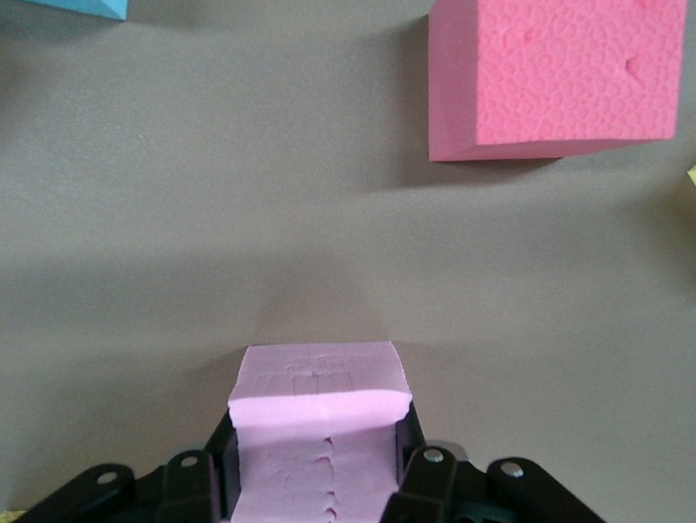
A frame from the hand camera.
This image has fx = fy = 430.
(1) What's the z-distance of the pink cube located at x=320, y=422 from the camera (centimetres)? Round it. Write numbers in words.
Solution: Thirteen centimetres
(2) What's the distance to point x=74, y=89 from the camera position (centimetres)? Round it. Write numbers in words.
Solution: Seventeen centimetres
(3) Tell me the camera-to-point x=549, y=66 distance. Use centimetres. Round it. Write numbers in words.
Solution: Twelve centimetres
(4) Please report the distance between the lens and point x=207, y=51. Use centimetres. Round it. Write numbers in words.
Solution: Seventeen centimetres
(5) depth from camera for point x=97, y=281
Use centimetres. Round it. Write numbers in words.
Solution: Eighteen centimetres
